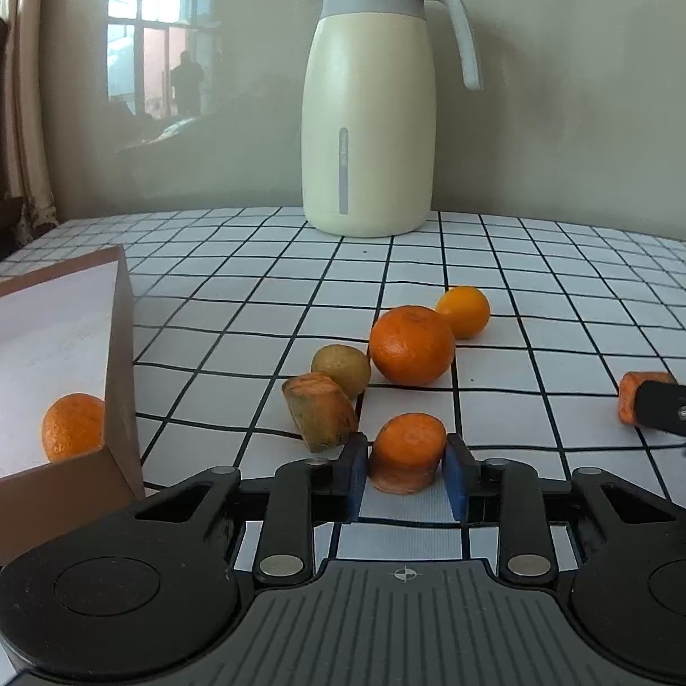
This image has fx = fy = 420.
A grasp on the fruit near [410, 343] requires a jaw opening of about 1.6 inches.
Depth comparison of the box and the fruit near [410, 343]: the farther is the box.
